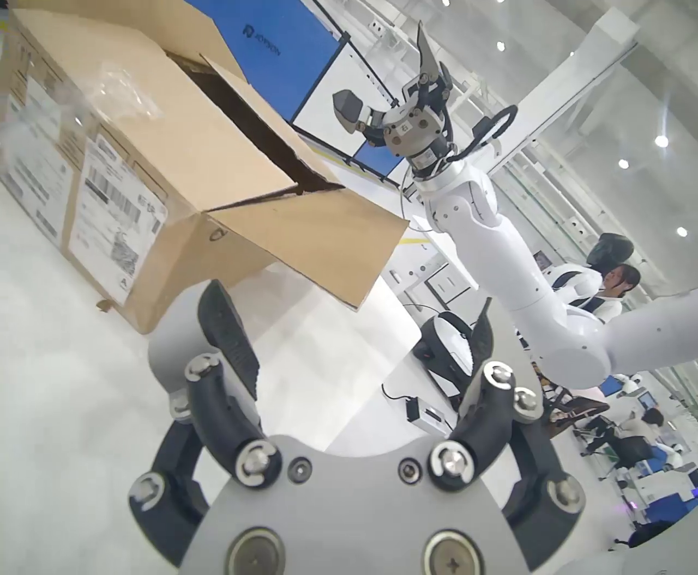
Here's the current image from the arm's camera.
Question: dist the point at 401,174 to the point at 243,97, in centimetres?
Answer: 566.6 centimetres

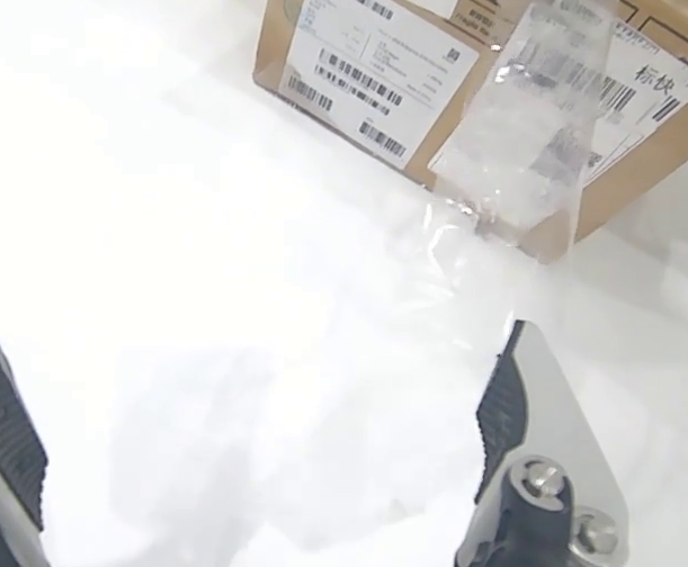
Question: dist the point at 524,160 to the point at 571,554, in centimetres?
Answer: 27.2 centimetres

